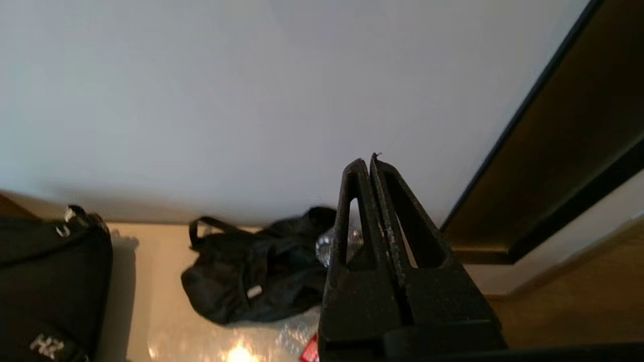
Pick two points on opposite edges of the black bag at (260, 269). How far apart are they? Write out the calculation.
Actual size: about 21.8 cm
Opposite edges: (257, 232), (265, 321)
Size in pixels = sqrt((265 - 257)^2 + (321 - 232)^2) = 89 px
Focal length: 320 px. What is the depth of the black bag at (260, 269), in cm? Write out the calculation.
Depth = focal length * actual size / size in pixels = 320 * 21.8 / 89 = 78.4 cm
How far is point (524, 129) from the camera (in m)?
0.629
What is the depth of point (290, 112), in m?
0.581
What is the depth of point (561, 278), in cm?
187.0
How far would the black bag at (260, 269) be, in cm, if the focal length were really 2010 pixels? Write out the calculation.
Depth = focal length * actual size / size in pixels = 2010 * 21.8 / 89 = 492.3 cm
